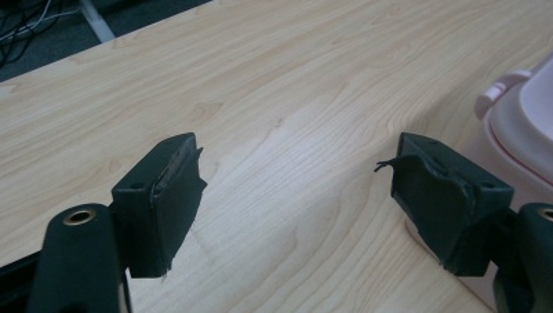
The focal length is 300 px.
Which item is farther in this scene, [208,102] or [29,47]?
[29,47]

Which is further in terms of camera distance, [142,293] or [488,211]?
[142,293]

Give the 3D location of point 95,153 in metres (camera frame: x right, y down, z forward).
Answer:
(-0.176, -0.003, 0.290)

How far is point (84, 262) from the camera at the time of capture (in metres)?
0.055

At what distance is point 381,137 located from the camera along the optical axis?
0.308 m

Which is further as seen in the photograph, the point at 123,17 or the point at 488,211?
the point at 123,17

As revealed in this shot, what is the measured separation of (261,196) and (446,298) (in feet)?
0.541

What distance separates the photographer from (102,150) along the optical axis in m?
0.292

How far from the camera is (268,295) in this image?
0.731 ft

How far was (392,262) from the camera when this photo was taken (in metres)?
0.238

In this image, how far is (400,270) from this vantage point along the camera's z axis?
9.23 inches

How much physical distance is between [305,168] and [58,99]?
28.2 centimetres

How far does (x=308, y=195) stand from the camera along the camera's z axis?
10.62 inches

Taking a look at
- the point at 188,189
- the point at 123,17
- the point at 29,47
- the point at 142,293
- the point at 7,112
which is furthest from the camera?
the point at 123,17

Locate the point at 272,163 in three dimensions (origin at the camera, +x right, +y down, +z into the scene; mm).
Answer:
(-4, 7, 288)

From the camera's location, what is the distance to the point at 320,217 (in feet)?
0.847

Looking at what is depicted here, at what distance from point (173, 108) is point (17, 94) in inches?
7.05

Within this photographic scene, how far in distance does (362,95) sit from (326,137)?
76mm

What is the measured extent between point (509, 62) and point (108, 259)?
48.1cm

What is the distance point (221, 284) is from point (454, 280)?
0.593ft

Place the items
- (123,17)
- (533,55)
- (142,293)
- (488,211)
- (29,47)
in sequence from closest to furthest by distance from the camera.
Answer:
1. (488,211)
2. (142,293)
3. (533,55)
4. (29,47)
5. (123,17)

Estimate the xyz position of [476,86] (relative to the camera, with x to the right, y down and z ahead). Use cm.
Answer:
(23.8, -8.4, 35.4)

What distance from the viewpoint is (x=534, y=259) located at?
0.186ft
